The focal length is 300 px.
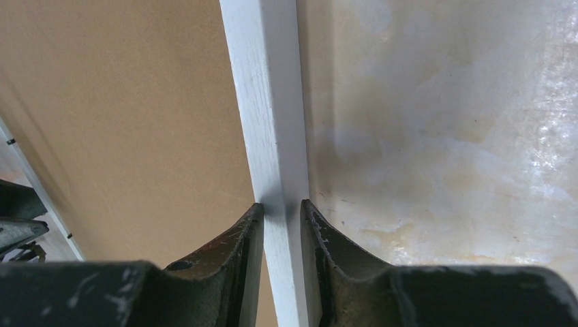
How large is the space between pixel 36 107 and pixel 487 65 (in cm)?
36.5

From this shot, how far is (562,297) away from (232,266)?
0.205ft

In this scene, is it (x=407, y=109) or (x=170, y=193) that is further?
(x=170, y=193)

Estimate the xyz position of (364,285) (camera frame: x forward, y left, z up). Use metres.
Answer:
(0.042, -0.011, -0.017)

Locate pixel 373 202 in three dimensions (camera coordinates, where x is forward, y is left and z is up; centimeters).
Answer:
(14.5, -4.1, -1.8)

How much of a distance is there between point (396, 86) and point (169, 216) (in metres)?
0.217

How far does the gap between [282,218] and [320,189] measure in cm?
2.6

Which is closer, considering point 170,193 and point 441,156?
point 441,156

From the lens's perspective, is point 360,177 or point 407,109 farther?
point 360,177

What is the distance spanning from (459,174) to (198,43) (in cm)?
13.6

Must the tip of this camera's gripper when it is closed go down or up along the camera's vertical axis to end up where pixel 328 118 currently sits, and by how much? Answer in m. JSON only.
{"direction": "up", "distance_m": 0.042}

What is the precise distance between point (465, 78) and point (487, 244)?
0.073 meters

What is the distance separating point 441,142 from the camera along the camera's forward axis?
115 millimetres

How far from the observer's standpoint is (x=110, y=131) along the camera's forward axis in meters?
0.237

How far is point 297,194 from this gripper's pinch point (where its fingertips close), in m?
0.010

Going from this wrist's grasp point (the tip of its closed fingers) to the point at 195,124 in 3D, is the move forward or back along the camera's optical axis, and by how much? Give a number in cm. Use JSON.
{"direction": "forward", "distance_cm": 3.4}

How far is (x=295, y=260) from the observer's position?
0.163m

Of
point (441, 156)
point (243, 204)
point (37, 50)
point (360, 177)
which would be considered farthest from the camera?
point (37, 50)

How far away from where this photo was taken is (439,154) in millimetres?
118

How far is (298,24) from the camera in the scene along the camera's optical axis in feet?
0.395

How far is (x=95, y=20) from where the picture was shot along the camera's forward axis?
181 millimetres

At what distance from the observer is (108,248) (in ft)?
1.209

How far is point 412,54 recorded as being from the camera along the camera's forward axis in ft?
0.347

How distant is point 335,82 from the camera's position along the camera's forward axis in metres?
0.125

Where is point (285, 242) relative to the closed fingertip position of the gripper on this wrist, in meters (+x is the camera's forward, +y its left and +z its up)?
(0.006, -0.002, -0.020)

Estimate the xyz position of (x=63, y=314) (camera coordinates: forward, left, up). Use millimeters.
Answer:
(30, 23, -15)

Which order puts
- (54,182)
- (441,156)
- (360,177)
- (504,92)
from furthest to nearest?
1. (54,182)
2. (360,177)
3. (441,156)
4. (504,92)
